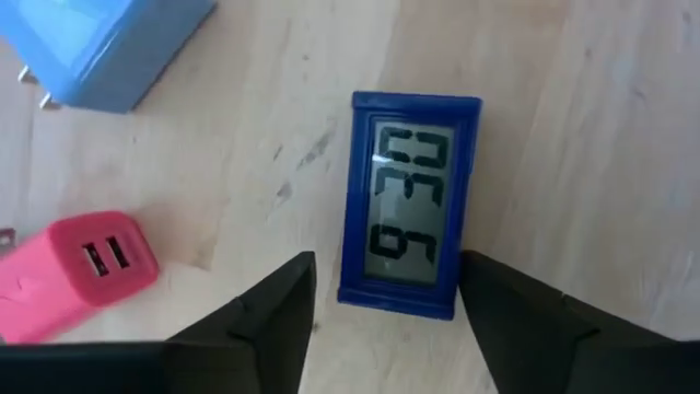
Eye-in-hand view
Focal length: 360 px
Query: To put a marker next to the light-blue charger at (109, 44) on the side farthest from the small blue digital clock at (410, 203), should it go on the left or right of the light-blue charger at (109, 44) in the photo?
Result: left
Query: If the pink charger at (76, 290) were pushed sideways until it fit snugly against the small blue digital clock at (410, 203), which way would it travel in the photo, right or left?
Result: right
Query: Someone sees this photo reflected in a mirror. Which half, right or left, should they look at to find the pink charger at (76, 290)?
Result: right
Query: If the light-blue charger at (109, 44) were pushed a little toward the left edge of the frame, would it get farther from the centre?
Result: yes
